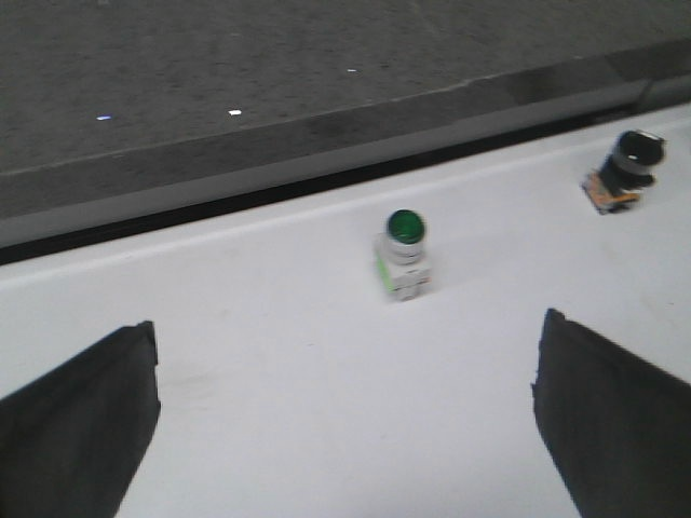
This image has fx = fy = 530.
[INFO] farther from camera (the surface at x=152, y=370 vs the surface at x=269, y=172): surface at x=269, y=172
[INFO] range to the surface at x=463, y=112 (centimetres): 40.7
[INFO] the surface at x=465, y=397-the surface at x=500, y=179 closer to camera: surface at x=465, y=397
[INFO] the surface at x=465, y=397 to the surface at x=57, y=50 straight line (centimetres): 37.3
[INFO] spatial distance the surface at x=170, y=242 to the surface at x=500, y=179 (centimetres): 27.9
